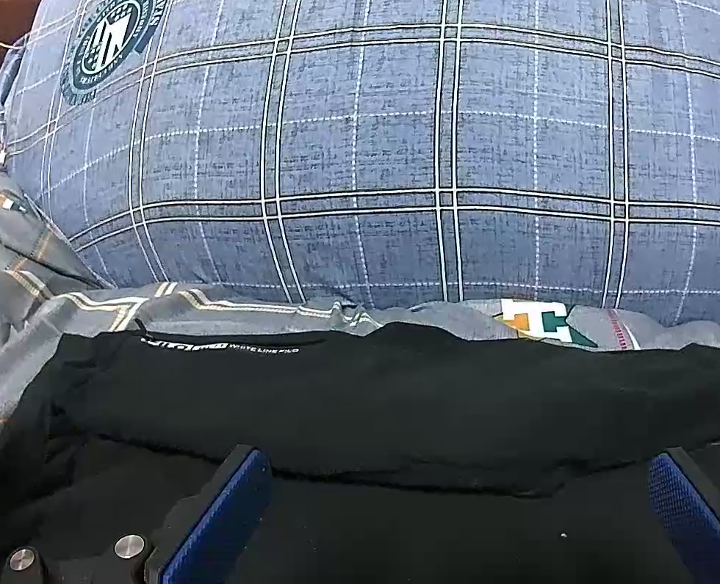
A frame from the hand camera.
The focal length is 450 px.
From where this photo was taken, how far away is the big blue plaid pillow near (447, 121)? (Unit: millimeters) Number only.
Answer: 364
Under 100 millimetres from the camera, the black pants near (418, 414)? (Y/N)
Answer: N
What distance is there between the black pants near (418, 414) and the surface at (383, 374)? (Unit: millimeters) Number only.
Answer: 42
Is the gap between the camera and the surface at (221, 122) smaller than 180 millimetres? (Y/N)
Answer: N
